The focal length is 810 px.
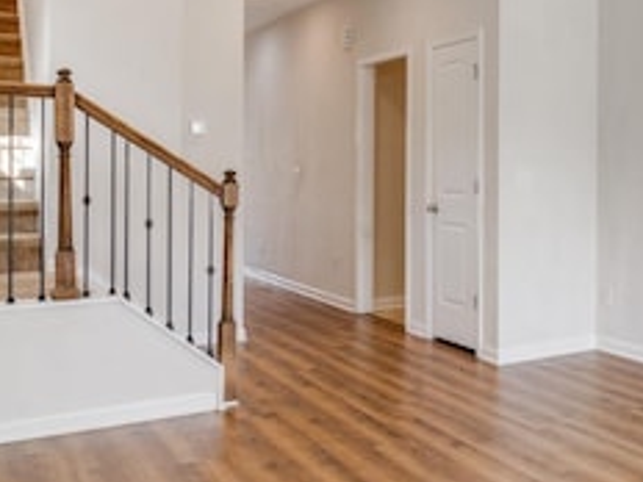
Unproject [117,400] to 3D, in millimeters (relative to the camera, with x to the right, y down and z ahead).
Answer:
(-877, 721, 4153)

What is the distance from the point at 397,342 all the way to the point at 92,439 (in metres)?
2.28

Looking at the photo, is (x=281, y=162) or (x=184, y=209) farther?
(x=281, y=162)

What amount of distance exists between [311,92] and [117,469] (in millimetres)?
4458

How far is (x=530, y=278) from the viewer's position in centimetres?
496

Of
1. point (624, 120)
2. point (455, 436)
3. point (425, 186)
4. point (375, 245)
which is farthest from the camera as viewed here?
point (375, 245)

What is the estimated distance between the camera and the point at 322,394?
175 inches

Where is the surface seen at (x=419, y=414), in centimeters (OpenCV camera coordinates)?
(50, 84, 403)

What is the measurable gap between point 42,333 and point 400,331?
107 inches

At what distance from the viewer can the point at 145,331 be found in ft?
13.7

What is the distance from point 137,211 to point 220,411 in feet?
5.17

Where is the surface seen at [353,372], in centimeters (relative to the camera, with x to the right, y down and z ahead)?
(22, 76, 489)

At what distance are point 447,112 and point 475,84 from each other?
0.38 metres

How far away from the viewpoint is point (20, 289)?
173 inches

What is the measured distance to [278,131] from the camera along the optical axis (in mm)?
8097

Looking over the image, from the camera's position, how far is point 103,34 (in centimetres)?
509

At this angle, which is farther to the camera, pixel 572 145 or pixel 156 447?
pixel 572 145

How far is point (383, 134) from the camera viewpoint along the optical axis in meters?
6.90

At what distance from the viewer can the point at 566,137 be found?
500 centimetres

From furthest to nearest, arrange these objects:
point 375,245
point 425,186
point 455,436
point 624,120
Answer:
1. point 375,245
2. point 425,186
3. point 624,120
4. point 455,436

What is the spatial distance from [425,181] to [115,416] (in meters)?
2.59

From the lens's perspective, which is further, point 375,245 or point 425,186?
point 375,245

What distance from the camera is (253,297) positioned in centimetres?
764
